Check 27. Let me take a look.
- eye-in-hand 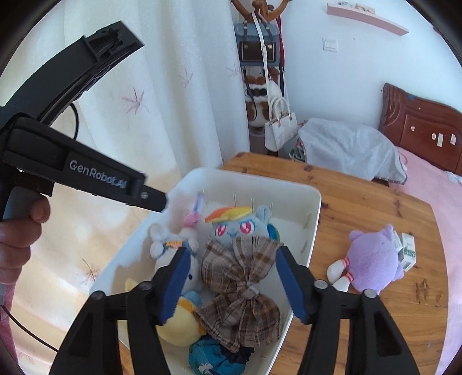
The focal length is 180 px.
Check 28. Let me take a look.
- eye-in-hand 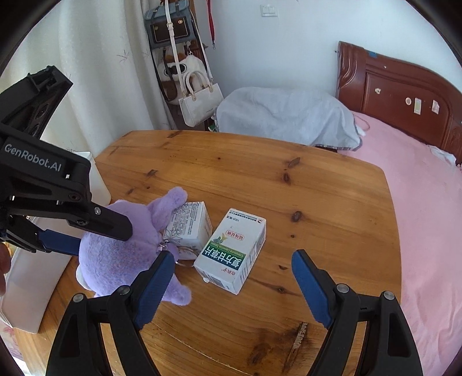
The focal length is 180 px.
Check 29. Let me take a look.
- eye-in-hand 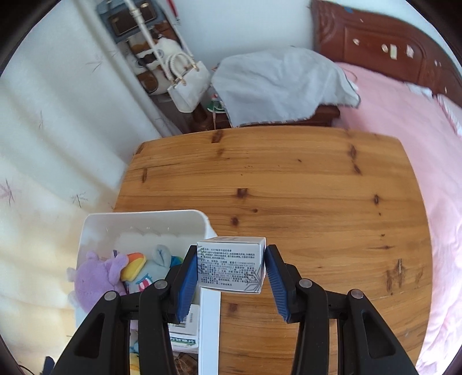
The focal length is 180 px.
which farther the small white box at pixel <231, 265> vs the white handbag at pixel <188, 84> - the white handbag
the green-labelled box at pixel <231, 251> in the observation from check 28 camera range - 12.6 centimeters
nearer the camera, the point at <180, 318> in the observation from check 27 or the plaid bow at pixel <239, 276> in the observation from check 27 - the point at <180, 318> in the observation from check 27
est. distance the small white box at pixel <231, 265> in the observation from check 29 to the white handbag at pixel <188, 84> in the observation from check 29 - 65.1 centimeters
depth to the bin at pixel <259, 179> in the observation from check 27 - 29.0 centimeters
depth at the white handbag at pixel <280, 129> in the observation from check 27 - 71.9 centimeters
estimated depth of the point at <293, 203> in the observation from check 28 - 19.3 centimeters
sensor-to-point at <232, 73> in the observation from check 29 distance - 54.1 centimeters
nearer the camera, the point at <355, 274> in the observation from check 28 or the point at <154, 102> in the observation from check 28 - the point at <355, 274> in the observation from check 28
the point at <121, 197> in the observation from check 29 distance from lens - 33.6 centimeters
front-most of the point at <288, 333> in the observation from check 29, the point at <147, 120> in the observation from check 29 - the point at <288, 333> in the observation from check 29
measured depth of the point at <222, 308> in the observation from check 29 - 21.3 centimeters
